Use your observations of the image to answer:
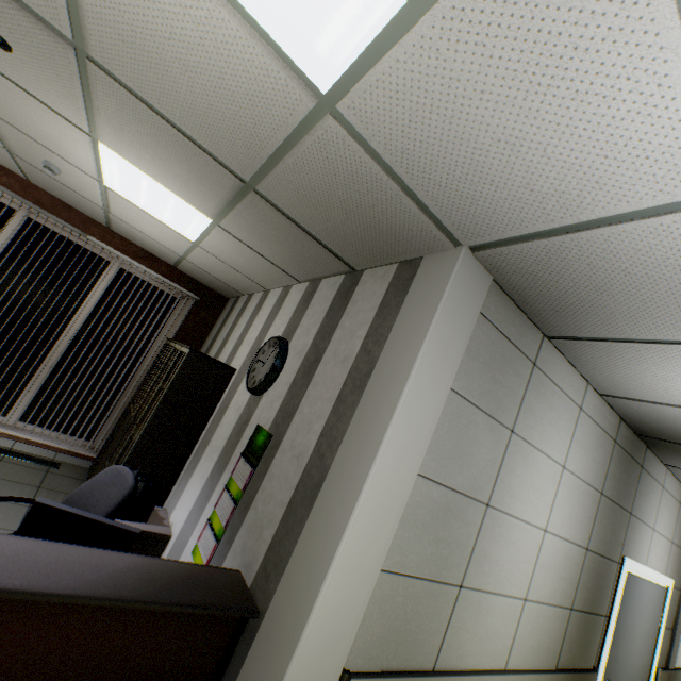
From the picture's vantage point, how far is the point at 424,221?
1792 mm

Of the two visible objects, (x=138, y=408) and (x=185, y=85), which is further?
(x=138, y=408)

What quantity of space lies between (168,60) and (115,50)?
0.34 m

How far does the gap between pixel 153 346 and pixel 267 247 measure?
3651 mm

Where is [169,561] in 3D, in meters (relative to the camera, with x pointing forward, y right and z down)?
(1.70, -0.85, 1.11)

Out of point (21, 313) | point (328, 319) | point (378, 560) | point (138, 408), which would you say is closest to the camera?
point (378, 560)

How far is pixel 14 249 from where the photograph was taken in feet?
15.4

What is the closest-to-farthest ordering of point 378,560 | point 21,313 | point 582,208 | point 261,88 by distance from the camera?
1. point 582,208
2. point 261,88
3. point 378,560
4. point 21,313

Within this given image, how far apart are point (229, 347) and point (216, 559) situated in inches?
107

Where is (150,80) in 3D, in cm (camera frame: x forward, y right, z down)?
(171, -95, -131)

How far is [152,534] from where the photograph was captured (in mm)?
2881

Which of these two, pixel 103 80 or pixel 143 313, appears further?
pixel 143 313

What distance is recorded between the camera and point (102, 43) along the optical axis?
5.31 ft

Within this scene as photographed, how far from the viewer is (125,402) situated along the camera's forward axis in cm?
519

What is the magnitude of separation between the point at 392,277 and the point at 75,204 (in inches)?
192

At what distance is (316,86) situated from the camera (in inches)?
52.9

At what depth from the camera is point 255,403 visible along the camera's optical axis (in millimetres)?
2992

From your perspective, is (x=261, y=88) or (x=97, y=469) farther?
(x=97, y=469)

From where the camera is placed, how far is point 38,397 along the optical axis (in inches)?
193

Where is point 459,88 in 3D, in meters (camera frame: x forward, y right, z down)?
(1.11, 0.39, -0.82)

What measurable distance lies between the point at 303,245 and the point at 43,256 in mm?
4222

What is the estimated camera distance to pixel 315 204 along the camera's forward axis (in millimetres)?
2092

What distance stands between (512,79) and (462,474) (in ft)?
6.00
